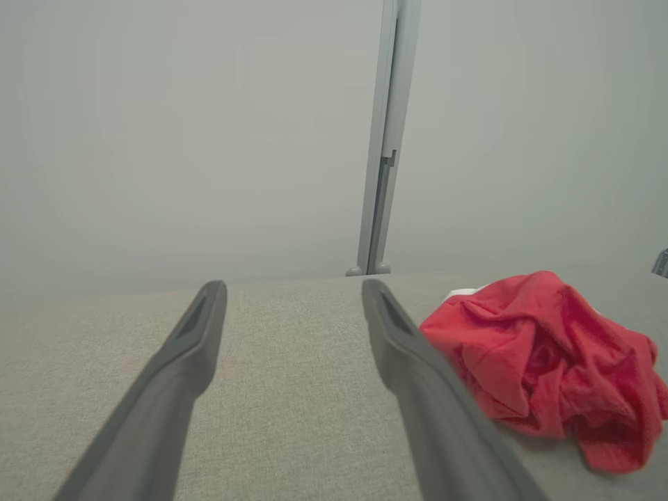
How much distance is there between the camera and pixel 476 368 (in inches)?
9.22

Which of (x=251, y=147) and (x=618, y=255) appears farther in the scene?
(x=618, y=255)

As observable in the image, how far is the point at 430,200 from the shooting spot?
79.0 centimetres

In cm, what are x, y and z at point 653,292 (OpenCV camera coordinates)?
(44.0, 5.8, 49.3)

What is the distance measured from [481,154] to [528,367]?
2.143ft

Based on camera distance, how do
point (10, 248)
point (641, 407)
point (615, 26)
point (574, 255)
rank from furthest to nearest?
1. point (574, 255)
2. point (615, 26)
3. point (10, 248)
4. point (641, 407)

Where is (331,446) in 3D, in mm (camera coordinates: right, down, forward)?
(-1, 130, 220)

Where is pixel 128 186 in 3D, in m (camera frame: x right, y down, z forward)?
(-0.361, -0.114, 0.569)

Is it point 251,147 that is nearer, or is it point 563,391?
point 563,391

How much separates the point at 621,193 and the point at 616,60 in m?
0.332

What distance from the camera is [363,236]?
30.30 inches

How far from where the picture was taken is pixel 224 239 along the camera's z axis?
66.3 centimetres

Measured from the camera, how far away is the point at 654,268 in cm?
108.2

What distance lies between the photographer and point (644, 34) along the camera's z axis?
2.536 ft

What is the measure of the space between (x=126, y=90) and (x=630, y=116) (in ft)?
3.524

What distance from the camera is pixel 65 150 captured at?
51.6 cm

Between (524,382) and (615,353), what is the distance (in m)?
0.053

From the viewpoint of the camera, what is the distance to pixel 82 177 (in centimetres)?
53.9

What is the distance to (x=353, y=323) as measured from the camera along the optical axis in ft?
1.152

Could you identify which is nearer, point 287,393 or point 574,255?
point 287,393

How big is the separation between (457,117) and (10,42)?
2.542 ft

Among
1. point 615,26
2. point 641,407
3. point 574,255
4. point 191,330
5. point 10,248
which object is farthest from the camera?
point 574,255

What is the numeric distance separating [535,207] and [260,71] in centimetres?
70.7
